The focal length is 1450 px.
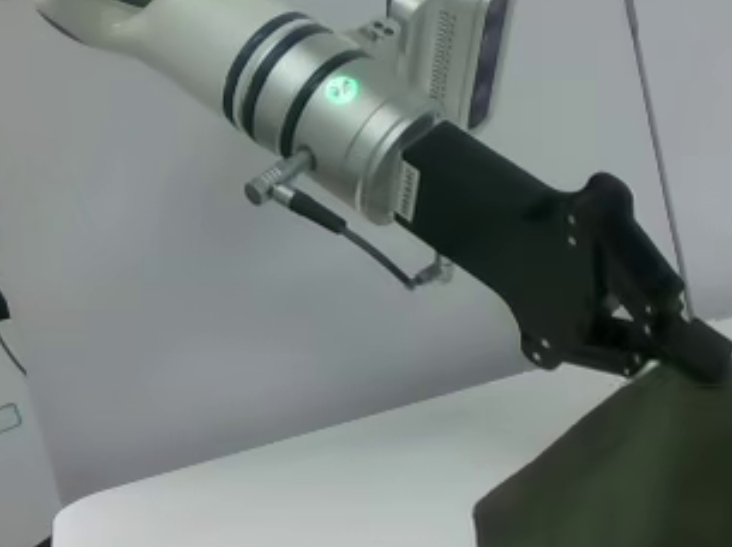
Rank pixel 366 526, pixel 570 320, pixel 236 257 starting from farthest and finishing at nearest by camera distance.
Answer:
pixel 236 257
pixel 366 526
pixel 570 320

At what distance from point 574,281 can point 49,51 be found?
15.73 inches

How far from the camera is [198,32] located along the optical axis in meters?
0.605

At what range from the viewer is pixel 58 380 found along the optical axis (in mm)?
858

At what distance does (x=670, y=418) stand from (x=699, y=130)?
0.386 m

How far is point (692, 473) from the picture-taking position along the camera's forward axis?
52.8cm

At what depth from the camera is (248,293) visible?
86.0 cm

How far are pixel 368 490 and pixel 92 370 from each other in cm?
20.4

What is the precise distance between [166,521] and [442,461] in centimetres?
14.8

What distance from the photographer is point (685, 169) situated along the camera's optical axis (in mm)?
888

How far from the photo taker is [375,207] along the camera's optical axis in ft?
1.879

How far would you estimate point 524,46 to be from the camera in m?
0.857

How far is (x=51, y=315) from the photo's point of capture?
33.40 inches

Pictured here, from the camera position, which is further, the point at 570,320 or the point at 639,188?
the point at 639,188

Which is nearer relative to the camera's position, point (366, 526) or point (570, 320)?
point (570, 320)

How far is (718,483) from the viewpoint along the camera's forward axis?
1.730 ft

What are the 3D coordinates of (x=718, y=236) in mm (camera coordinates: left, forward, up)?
(-215, 899, 23)

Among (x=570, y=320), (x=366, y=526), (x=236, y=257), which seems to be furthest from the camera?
(x=236, y=257)

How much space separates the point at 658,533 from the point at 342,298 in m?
0.375

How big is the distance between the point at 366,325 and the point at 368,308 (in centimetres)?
1.0

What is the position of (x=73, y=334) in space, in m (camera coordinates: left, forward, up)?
(0.172, 0.851, -0.036)

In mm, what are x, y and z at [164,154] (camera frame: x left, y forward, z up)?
(117, 836, 69)
